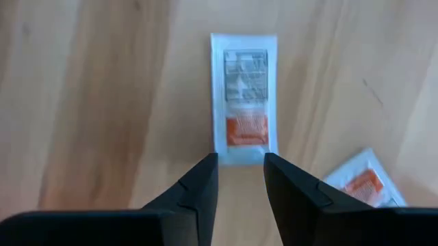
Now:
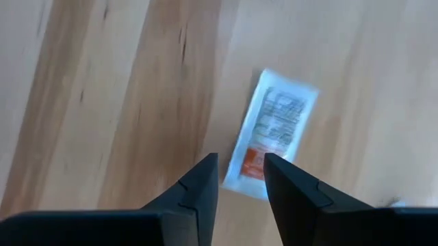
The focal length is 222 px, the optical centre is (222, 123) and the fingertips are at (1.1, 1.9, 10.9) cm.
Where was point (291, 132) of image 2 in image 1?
[263, 87]
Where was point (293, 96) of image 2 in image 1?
[253, 49]
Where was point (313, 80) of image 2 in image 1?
[270, 27]
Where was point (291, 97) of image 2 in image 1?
[251, 51]
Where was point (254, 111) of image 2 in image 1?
[219, 79]
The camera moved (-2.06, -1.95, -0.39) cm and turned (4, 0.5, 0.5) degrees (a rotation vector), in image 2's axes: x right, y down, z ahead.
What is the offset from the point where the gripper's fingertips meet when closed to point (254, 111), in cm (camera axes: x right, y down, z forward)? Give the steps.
Match in image 1: (219, 79)
Lens distortion: small
With the camera's turn undone = (219, 79) rotated by (-4, -0.5, -0.5) degrees = (217, 95)
Shift in x = 217 - 254 = -37 px
Pixels from centre = 217 - 222 = -5 px
Depth = (focal length * move right - pixels from centre * move ahead) / shift = (222 * (-2.06) - (-5) * (-0.39)) / (-37) = (-457.32 - 1.95) / (-37) = -459.27 / (-37) = 12.4 cm
Right of the camera = (x - centre x) * depth / focal length = (254 - 222) * 12.4 / 222 = 1.8 cm
Down from the camera = (y - centre y) * depth / focal length = (111 - 123) * 12.4 / 222 = -0.7 cm
Offset = (right, down, depth) - fingertips = (1.8, -0.7, 12.4) - (1.1, 1.9, 10.9) = (0.7, -2.6, 1.5) cm
Between the fingers? no
